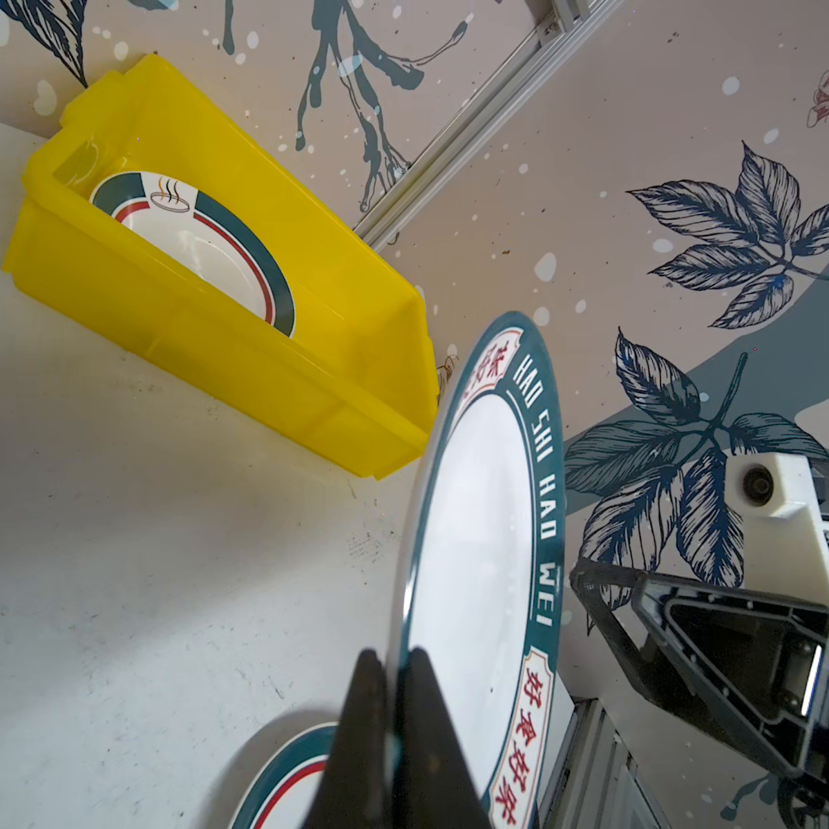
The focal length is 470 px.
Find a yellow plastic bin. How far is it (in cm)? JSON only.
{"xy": [195, 336], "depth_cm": 35.5}
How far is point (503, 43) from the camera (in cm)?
59.5
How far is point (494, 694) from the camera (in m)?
0.17
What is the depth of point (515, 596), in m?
0.19
